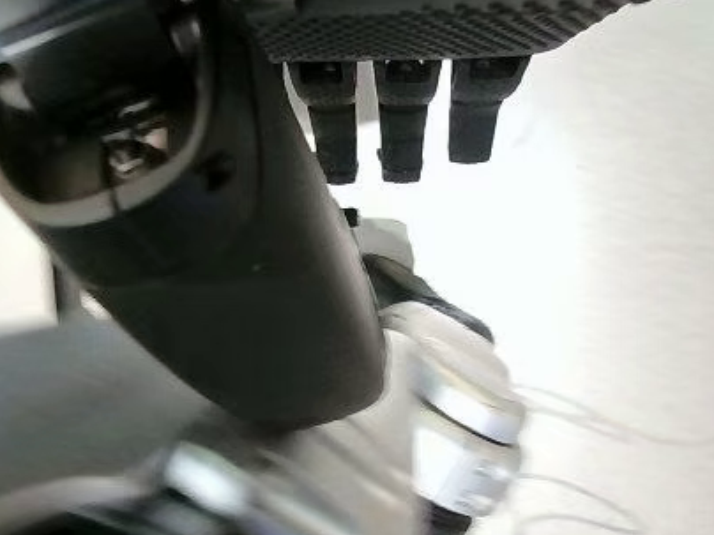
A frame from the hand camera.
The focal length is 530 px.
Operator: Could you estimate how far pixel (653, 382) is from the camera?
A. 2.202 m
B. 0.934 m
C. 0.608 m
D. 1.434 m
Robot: C
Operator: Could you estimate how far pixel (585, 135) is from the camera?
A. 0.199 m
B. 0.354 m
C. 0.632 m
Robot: C
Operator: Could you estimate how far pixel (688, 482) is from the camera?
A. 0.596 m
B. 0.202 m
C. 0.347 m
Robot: A
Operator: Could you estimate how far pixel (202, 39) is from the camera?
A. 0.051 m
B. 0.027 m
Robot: A
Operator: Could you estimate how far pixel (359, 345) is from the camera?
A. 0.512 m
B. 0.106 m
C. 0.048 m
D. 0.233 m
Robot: B
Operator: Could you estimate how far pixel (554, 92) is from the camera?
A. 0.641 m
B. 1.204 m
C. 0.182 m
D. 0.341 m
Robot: A
